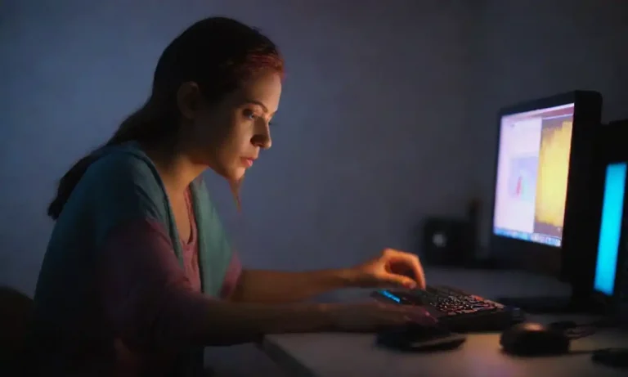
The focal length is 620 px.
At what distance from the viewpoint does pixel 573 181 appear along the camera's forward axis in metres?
1.21

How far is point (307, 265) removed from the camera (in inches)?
88.5

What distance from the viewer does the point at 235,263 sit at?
4.63 ft

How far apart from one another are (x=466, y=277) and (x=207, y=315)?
989 millimetres

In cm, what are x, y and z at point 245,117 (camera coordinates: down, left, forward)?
(-13, 12, 113)

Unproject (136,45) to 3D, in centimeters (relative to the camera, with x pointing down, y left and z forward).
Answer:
(-48, 60, 211)

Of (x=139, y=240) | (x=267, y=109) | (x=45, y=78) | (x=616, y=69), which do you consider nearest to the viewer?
(x=139, y=240)

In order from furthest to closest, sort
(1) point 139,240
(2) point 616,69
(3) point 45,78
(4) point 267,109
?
(3) point 45,78 > (2) point 616,69 > (4) point 267,109 > (1) point 139,240

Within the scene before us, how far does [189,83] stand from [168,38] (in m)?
1.11

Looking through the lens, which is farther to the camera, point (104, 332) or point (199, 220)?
point (199, 220)

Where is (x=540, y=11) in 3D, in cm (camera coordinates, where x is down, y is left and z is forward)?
(-55, -70, 192)

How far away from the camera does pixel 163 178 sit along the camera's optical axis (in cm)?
115

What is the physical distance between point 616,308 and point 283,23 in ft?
4.92

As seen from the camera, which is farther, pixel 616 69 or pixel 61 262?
pixel 616 69

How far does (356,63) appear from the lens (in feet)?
7.39

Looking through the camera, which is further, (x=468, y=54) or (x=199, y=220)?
(x=468, y=54)

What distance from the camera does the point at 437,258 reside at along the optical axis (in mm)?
2111

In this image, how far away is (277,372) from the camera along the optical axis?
184 centimetres

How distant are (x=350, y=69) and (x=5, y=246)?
4.35 ft

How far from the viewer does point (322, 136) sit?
2.24 meters

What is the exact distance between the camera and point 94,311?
3.37ft

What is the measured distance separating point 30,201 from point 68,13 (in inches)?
25.0

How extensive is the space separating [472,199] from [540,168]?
0.98m
